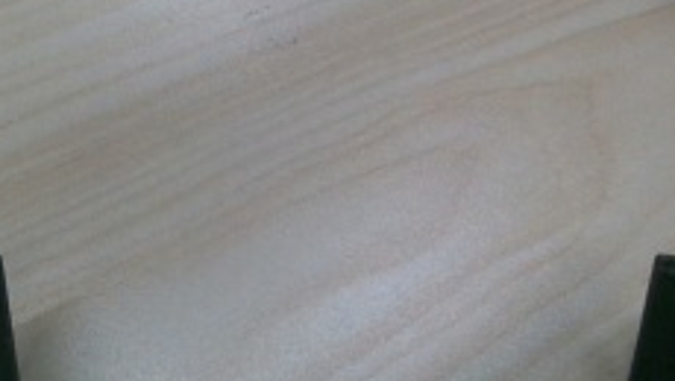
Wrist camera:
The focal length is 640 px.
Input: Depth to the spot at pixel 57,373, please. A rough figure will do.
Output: 94 mm
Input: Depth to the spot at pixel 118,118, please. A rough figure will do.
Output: 119 mm
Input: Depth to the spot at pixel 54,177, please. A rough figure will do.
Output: 111 mm
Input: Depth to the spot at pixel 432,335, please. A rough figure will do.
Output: 104 mm
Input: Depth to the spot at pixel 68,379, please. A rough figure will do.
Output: 94 mm
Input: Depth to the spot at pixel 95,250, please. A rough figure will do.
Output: 105 mm
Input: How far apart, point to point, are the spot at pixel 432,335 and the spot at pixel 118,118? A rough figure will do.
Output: 70 mm
